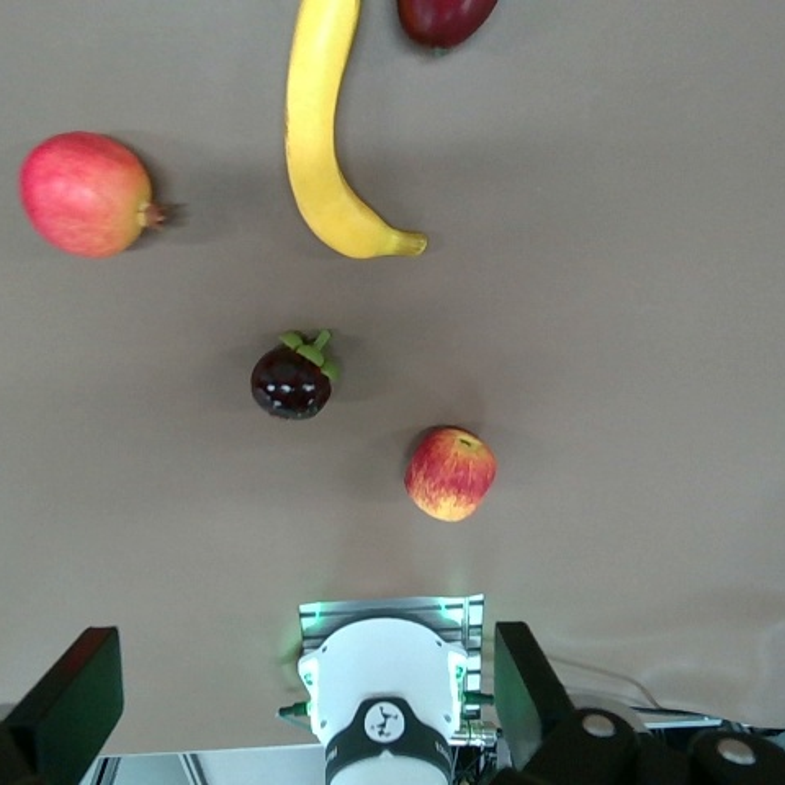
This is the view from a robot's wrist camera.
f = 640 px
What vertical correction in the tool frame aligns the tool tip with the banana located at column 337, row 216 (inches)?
up: 6.3

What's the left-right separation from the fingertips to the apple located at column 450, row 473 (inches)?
right: 3.5

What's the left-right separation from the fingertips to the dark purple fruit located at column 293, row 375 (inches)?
left: 1.3

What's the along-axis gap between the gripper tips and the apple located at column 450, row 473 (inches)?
13.3

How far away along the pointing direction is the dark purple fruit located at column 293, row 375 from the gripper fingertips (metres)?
0.309

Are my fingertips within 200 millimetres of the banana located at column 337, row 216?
no

